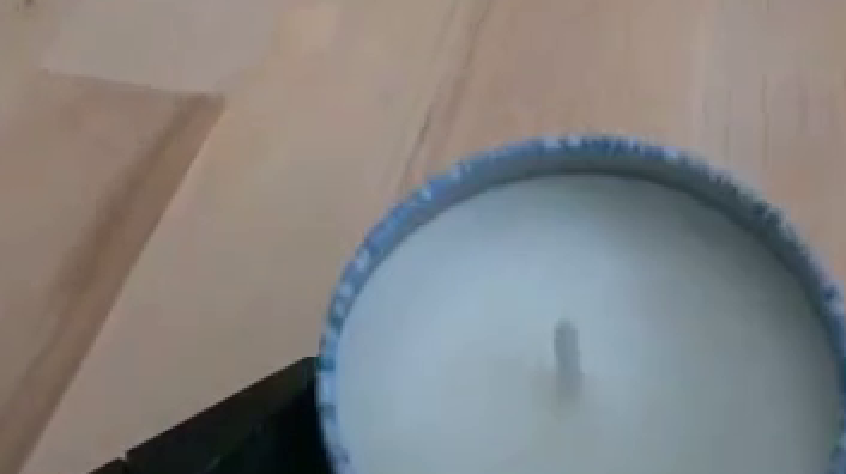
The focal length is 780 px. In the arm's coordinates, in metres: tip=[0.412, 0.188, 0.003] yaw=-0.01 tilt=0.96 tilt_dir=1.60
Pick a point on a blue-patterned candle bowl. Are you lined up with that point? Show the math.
Blue-patterned candle bowl: pixel (585, 396)
Going straight down, the gripper lands at: (607, 383)
Error right in the picture ≈ -0.003 m
Error up in the picture ≈ -0.008 m
Picture right, in the arm's axes = (cos(yaw), sin(yaw)) = (cos(-0.01), sin(-0.01)) = (1.000, -0.010)
Picture up, in the arm's axes = (-sin(yaw), cos(yaw)) = (0.010, 1.000)
Move = error right × picture right + error up × picture up = -0.003 × (1.000, -0.010) + (-0.008) × (0.010, 1.000) = (-0.003, -0.008) m
New position = tip + move = (0.412, 0.188) + (-0.003, -0.008) = (0.409, 0.180) m
Distance to move = √((-0.003)² + (-0.008)²) = 0.009 m
Lined up (within 0.02 m)? 0.009 < 0.02, so yes
